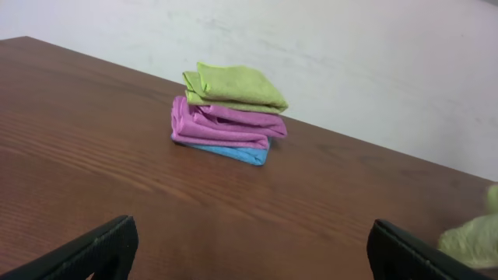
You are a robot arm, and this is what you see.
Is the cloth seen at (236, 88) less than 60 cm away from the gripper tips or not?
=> yes
